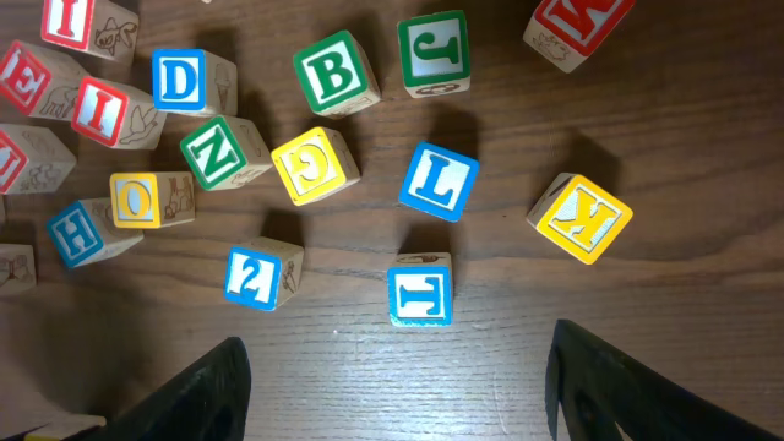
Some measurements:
Question: Which horizontal direction in the camera image points from the blue-lettered cube at x=442, y=173 toward the yellow cube at x=314, y=163: left or right?
Answer: Left.

Question: Would shifting the blue-lettered cube at x=442, y=173 a little to the left in the picture bring it closer to the yellow cube at x=314, y=163 there?
Answer: Yes.

